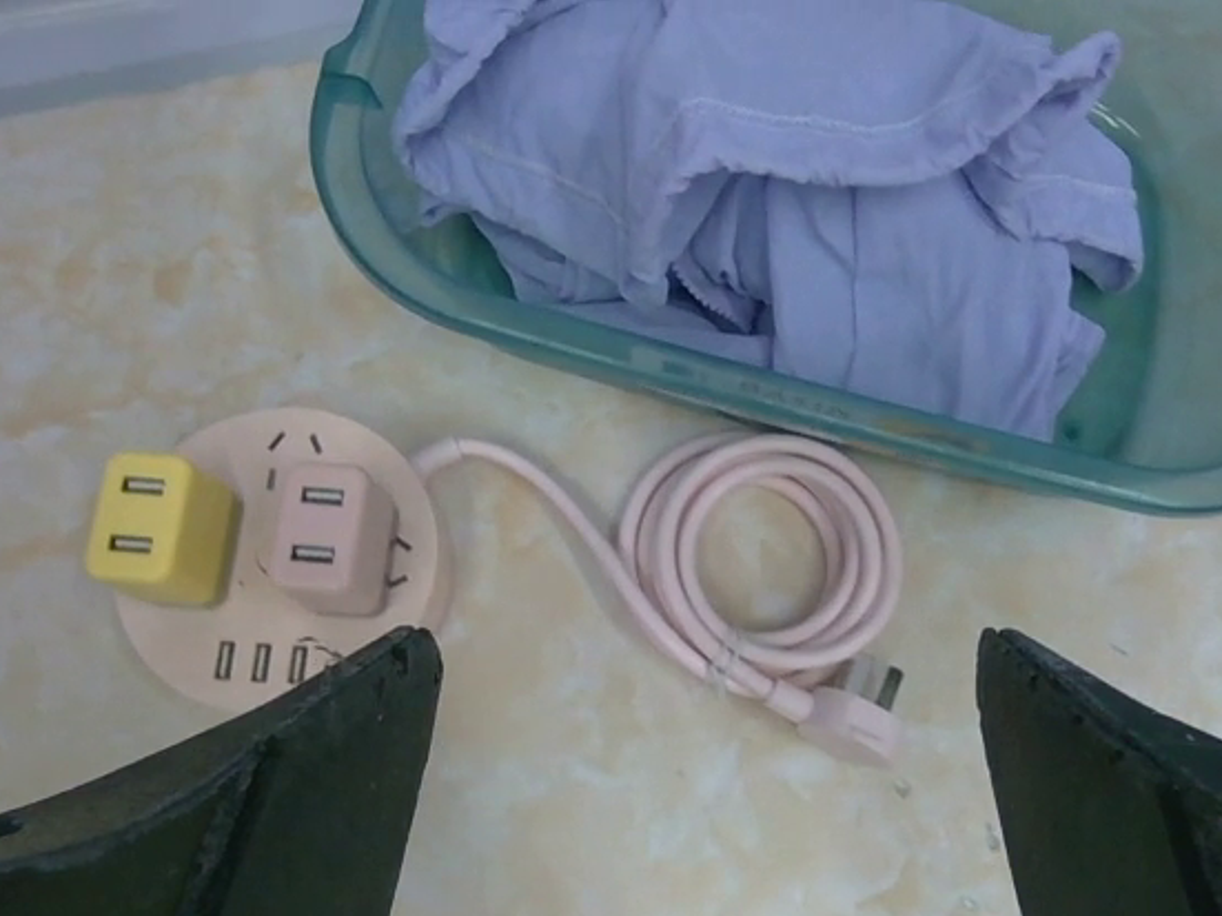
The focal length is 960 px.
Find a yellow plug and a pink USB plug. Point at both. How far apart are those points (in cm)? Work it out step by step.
Yellow plug: at (163, 524), depth ≈ 28.1 cm
Pink USB plug: at (333, 531), depth ≈ 28.5 cm
Difference across the image ≈ 5.0 cm
Depth difference = 28.5 - 28.1 = 0.4 cm
Distance = √(difference across the image² + depth difference²) = √(5.0² + 0.4²) = 5.0 cm
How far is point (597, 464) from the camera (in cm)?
37.6
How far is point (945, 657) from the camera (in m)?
0.370
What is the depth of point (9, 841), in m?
0.070
